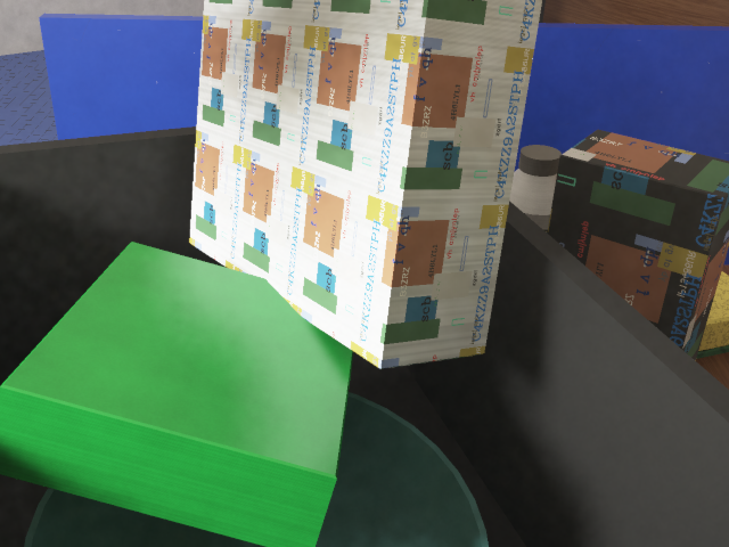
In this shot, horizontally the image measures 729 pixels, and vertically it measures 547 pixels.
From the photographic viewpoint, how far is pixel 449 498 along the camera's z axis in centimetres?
39.6

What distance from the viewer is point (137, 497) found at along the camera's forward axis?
0.311m

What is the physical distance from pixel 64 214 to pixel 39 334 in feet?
0.292

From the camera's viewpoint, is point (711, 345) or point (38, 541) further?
point (711, 345)

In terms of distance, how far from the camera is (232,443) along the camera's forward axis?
303 mm

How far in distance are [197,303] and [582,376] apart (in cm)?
18.0

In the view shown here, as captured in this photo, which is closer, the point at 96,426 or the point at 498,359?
the point at 96,426

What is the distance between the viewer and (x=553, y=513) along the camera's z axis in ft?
1.416

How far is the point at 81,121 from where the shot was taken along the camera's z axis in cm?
104.8

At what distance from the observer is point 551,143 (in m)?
1.075

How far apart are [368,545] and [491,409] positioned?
11.5cm

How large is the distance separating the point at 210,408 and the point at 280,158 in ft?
0.489

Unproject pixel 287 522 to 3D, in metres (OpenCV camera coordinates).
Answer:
(-0.028, 0.092, 0.311)

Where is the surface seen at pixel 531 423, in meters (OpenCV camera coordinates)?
(0.086, 0.077, 0.439)

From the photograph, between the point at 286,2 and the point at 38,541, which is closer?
the point at 38,541

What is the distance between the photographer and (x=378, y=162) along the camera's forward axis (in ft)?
1.155

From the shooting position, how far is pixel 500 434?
0.475 metres
